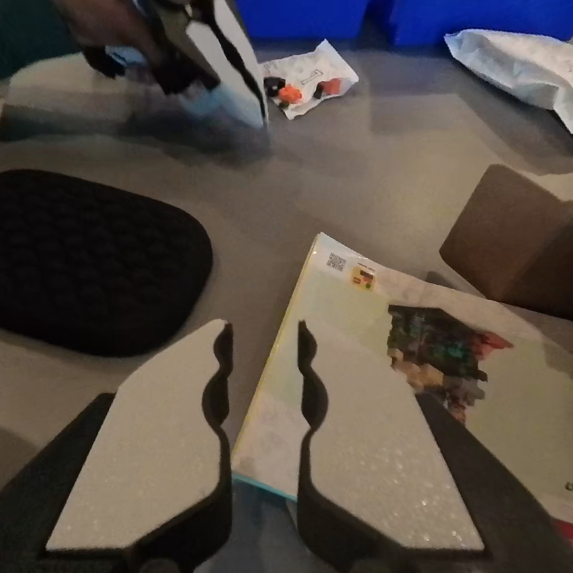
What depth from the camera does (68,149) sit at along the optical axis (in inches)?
14.20

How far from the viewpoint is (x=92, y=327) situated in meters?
0.229

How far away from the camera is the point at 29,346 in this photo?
0.233 metres

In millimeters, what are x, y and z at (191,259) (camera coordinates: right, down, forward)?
(-65, -15, 276)

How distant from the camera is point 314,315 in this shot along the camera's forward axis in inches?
10.09

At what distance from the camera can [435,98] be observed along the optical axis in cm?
49.5

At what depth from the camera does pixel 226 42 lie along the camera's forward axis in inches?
14.13

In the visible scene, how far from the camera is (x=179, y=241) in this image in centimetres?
28.4

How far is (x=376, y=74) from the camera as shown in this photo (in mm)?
517

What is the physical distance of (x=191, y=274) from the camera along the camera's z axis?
269 millimetres

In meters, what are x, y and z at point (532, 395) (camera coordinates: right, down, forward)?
(0.147, 0.069, 0.247)
